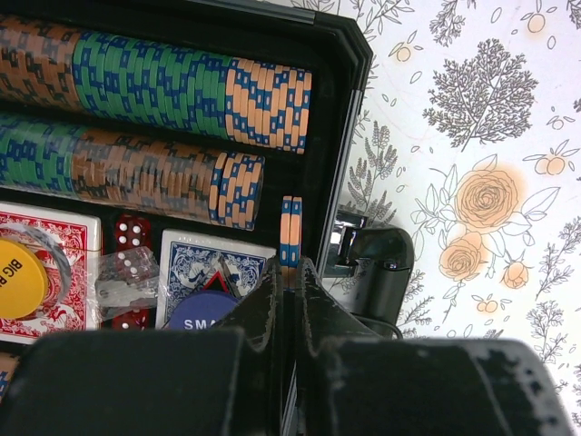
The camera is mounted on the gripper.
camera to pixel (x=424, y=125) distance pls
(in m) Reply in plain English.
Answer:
The distance from the camera to pixel (x=424, y=125) is 0.21 meters.
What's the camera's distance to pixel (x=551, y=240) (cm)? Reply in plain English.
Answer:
From where the picture was taken, pixel (x=551, y=240) is about 22 centimeters away.
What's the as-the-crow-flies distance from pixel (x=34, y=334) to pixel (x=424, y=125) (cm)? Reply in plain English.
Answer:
Pixel (x=34, y=334) and pixel (x=424, y=125) sit about 27 centimeters from each other.
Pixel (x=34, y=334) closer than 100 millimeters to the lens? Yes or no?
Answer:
no
